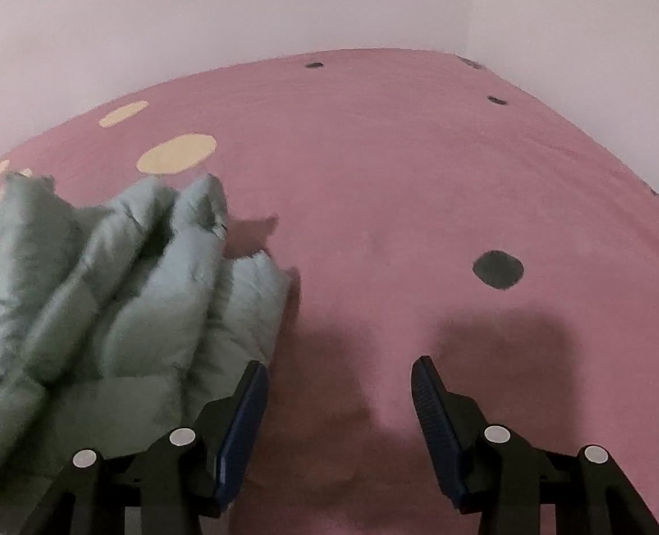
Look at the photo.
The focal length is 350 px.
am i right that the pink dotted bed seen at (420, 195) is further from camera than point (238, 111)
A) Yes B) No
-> B
